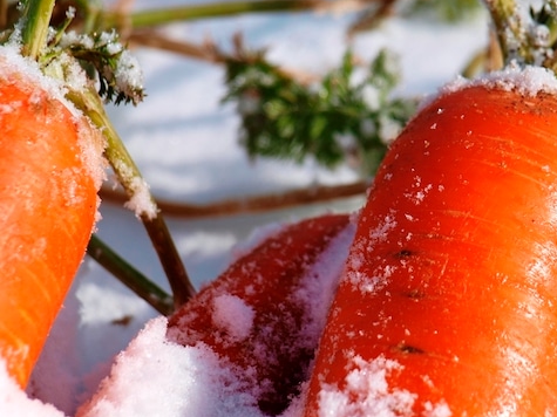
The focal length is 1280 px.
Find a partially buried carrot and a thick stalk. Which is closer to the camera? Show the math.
Partially buried carrot: at (464, 298), depth: about 21.6 cm
Thick stalk: at (140, 195), depth: about 24.1 cm
Depths: 21.6 < 24.1
Answer: partially buried carrot
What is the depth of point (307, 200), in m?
0.316
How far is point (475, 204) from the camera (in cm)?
22.2
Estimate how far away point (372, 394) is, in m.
0.210
